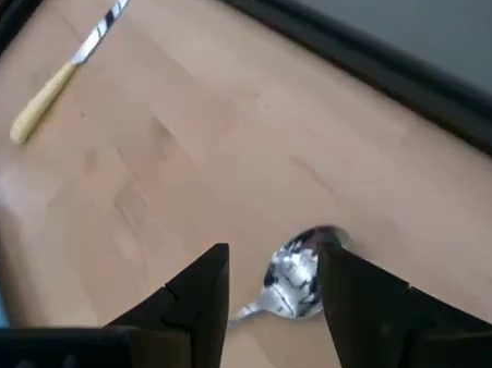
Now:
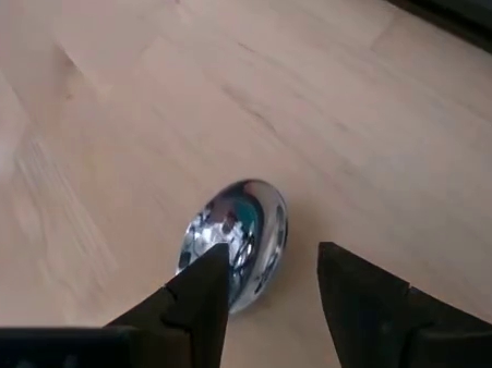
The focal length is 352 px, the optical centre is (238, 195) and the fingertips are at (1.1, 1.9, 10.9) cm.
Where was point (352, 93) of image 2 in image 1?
[390, 171]
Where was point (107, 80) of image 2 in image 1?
[198, 146]
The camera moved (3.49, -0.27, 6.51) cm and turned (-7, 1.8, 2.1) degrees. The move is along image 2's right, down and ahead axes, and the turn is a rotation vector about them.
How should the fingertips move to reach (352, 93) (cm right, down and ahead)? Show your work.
In image 1: (390, 171)
Lens distortion: small
Corrected for the turn = (390, 171) rotated by (7, -1.8, -2.1) degrees = (378, 122)
Parallax in y = 122 - 93 = 29 px
Pixels from centre = 122 - 195 = -73 px
Depth = (focal length * move down - pixels from centre * move ahead) / parallax = (352 * (-0.27) - (-73) * 6.51) / 29 = (-95.04 - (-475.23)) / 29 = 380.19 / 29 = 13.1 cm
Right of the camera = (x - centre x) * depth / focal length = (352 - 238) * 13.1 / 352 = 4.2 cm
Down from the camera = (y - centre y) * depth / focal length = (93 - 195) * 13.1 / 352 = -3.8 cm
Offset = (right, down, depth) - fingertips = (4.2, -3.8, 13.1) - (1.1, 1.9, 10.9) = (3.1, -5.7, 2.2) cm
Between the fingers? no
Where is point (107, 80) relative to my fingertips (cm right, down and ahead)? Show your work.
In image 1: (198, 146)
Lens distortion: small
Corrected for the turn = (198, 146) rotated by (7, -1.8, -2.1) degrees = (183, 103)
Parallax in x = 183 - 107 = 76 px
Pixels from centre = 183 - 238 = -55 px
Depth = (focal length * move right - pixels from centre * move ahead) / parallax = (352 * 3.49 - (-55) * 6.51) / 76 = (1228.48 - (-358.05)) / 76 = 1586.53 / 76 = 20.9 cm
Right of the camera = (x - centre x) * depth / focal length = (107 - 238) * 20.9 / 352 = -7.8 cm
Down from the camera = (y - centre y) * depth / focal length = (80 - 195) * 20.9 / 352 = -6.8 cm
Offset = (right, down, depth) - fingertips = (-7.8, -6.8, 20.9) - (1.1, 1.9, 10.9) = (-8.9, -8.7, 10.0) cm
Between the fingers? no
